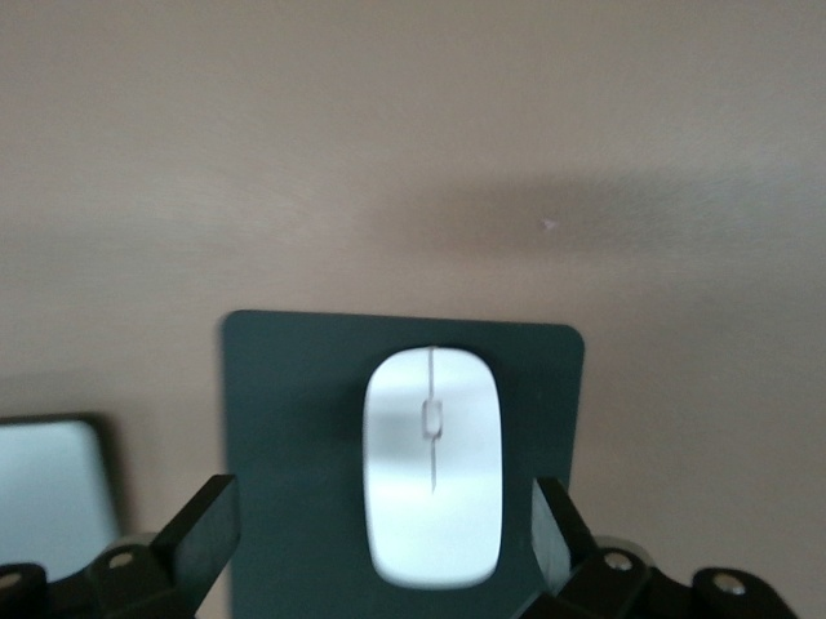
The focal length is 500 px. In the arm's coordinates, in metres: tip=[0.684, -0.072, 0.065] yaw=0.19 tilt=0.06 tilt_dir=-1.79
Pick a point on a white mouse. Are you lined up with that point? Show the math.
White mouse: at (430, 485)
Where the gripper would land: (395, 448)
Error right in the image ≈ 0.015 m
Error up in the image ≈ -0.017 m
Image right, in the arm's axes = (cos(yaw), sin(yaw)) = (cos(0.19), sin(0.19)) = (0.982, 0.189)
Image up, in the arm's axes = (-sin(yaw), cos(yaw)) = (-0.189, 0.982)
Move = error right × image right + error up × image up = 0.015 × (0.982, 0.189) + (-0.017) × (-0.189, 0.982) = (0.018, -0.014) m
New position = tip + move = (0.684, -0.072) + (0.018, -0.014) = (0.702, -0.086) m
Length of the move = √(0.018² + (-0.014)²) = 0.023 m
Lined up (within 0.02 m)? 0.023 ≥ 0.02, so no
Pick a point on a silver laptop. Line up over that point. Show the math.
Silver laptop: at (52, 495)
Where the gripper would land: (395, 448)
Error right in the image ≈ -0.160 m
Error up in the image ≈ -0.028 m
Image right, in the arm's axes = (cos(yaw), sin(yaw)) = (cos(0.19), sin(0.19)) = (0.982, 0.189)
Image up, in the arm's axes = (-sin(yaw), cos(yaw)) = (-0.189, 0.982)
Move = error right × image right + error up × image up = -0.160 × (0.982, 0.189) + (-0.028) × (-0.189, 0.982) = (-0.152, -0.058) m
New position = tip + move = (0.684, -0.072) + (-0.152, -0.058) = (0.532, -0.130) m
Length of the move = √((-0.152)² + (-0.058)²) = 0.163 m
Lined up already (within 0.02 m)? 0.163 ≥ 0.02, so no
